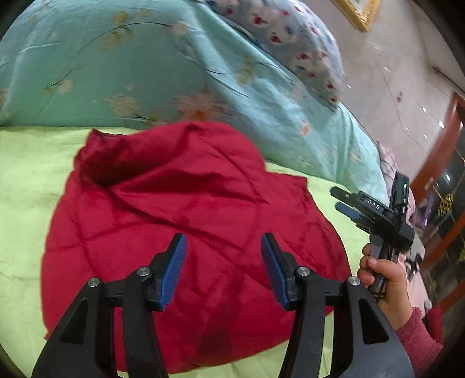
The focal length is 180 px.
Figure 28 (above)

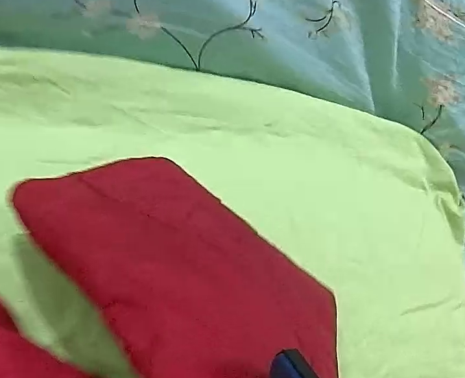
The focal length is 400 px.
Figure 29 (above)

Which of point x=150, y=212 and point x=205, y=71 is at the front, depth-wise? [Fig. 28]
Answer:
Point x=150, y=212.
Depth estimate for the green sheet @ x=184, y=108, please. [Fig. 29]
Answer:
About 33 cm.
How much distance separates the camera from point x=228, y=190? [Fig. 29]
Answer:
About 30 cm.
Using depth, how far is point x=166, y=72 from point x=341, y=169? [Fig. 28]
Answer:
About 75 cm.
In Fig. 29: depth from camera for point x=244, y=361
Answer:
About 15 cm.
